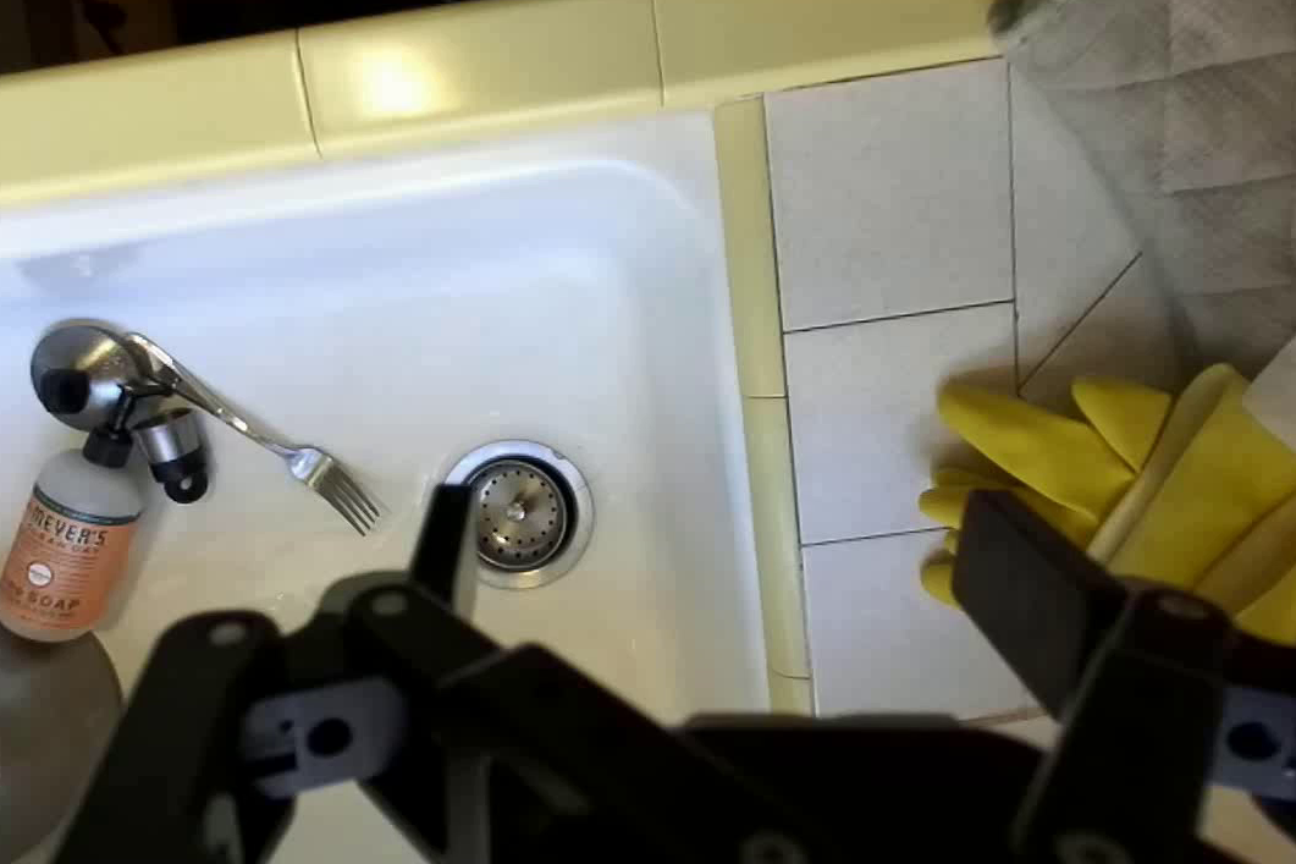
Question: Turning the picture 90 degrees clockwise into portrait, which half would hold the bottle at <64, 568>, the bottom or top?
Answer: Top

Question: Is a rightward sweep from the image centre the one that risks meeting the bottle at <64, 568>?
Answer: No

